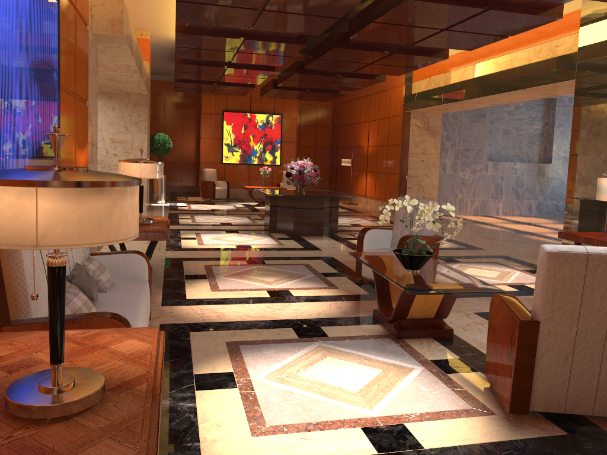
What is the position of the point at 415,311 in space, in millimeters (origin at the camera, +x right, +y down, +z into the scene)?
(884, 825, 4132)

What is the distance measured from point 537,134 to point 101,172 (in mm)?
15703

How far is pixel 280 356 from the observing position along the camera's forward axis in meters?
3.59

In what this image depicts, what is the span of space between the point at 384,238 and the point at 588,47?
4595 millimetres

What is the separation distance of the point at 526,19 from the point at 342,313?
4754mm

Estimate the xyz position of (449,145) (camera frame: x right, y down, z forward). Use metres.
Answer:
(3.98, -1.66, 14.30)

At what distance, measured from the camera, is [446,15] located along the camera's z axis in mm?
6798

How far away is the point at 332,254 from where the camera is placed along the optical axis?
25.0ft

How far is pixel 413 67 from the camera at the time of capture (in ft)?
34.6

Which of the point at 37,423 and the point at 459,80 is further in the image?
the point at 459,80

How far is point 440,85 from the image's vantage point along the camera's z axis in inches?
485

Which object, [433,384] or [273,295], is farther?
[273,295]

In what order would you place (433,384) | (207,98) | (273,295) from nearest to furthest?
(433,384), (273,295), (207,98)

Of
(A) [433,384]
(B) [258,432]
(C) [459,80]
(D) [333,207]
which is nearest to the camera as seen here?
(B) [258,432]

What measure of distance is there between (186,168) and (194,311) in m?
15.3

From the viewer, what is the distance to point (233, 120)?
1729cm

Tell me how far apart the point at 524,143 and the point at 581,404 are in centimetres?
1360

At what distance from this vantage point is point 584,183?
7.82 m

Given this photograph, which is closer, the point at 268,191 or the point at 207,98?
the point at 268,191

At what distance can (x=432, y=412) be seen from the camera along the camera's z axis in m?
2.87

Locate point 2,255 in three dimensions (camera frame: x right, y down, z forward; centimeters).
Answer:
(-136, 22, 237)

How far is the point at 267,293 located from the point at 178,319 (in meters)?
1.16

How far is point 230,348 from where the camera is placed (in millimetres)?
3705
